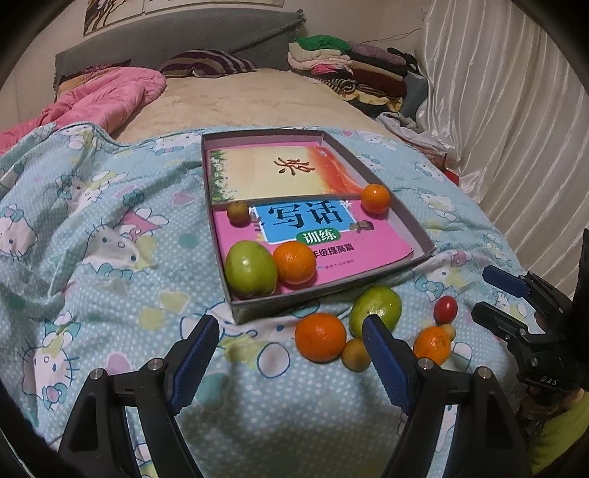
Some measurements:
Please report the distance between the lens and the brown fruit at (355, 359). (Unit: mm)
159 millimeters
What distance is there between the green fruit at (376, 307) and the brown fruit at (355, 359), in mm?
46 millimeters
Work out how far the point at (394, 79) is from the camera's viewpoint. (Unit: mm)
1226 millimeters
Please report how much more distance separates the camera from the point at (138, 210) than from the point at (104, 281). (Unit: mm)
58 millimeters
